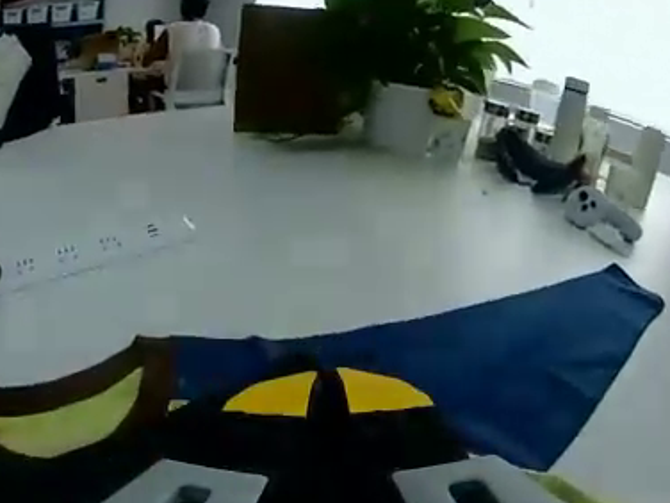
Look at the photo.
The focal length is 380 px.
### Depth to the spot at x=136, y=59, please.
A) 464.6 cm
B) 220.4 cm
B)

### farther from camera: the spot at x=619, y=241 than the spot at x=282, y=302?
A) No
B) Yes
B)

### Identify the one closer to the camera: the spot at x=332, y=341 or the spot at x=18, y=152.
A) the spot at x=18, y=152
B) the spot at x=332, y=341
B)

